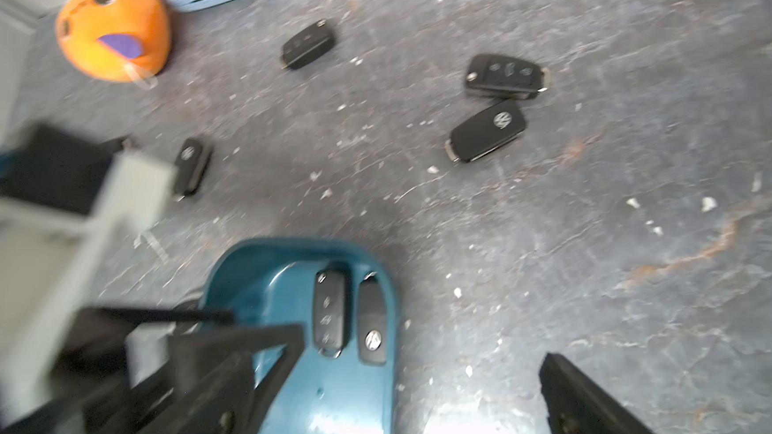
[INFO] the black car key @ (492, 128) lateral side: right
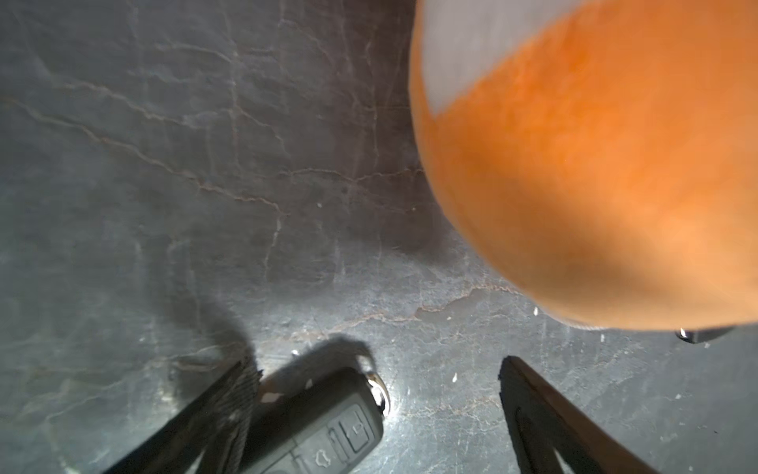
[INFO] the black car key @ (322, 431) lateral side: left
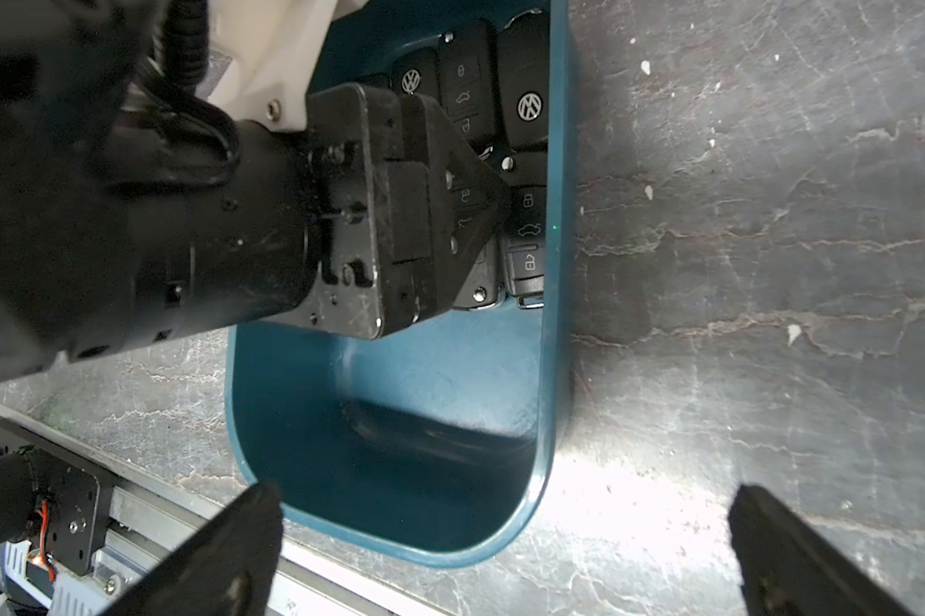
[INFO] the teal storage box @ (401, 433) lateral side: left
